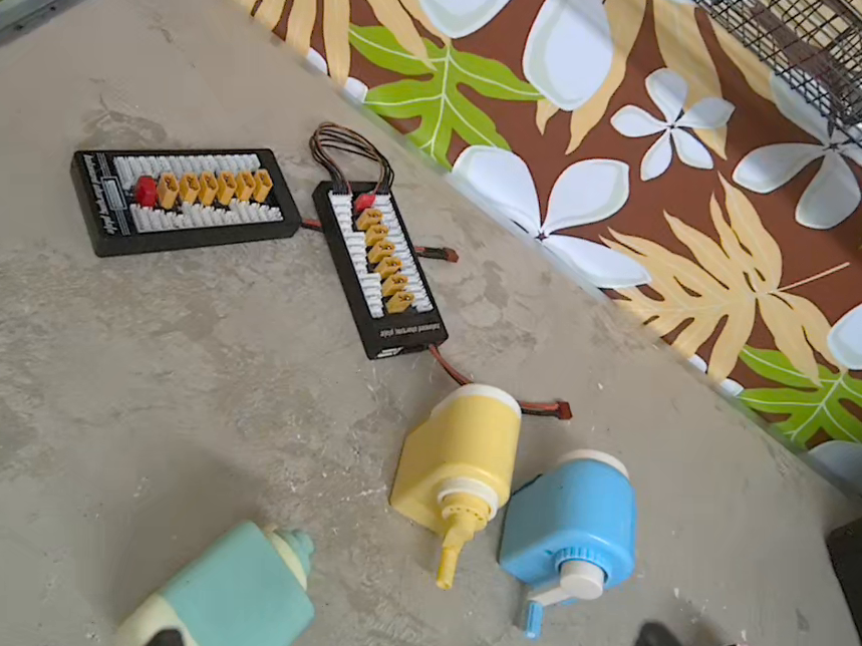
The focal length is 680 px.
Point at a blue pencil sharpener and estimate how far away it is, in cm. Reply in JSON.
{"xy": [570, 513], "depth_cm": 41.9}
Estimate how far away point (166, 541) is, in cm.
35.8
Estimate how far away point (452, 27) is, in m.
0.607
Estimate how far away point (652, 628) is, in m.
0.094
